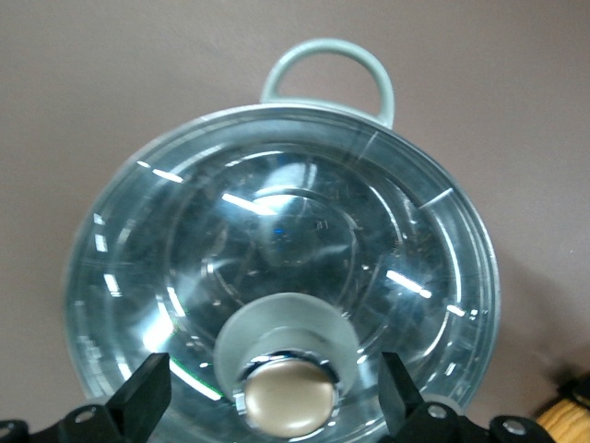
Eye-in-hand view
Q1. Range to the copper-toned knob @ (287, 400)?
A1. 14.5 cm

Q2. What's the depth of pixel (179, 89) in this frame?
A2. 29.0 cm

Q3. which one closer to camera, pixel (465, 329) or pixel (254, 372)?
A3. pixel (254, 372)

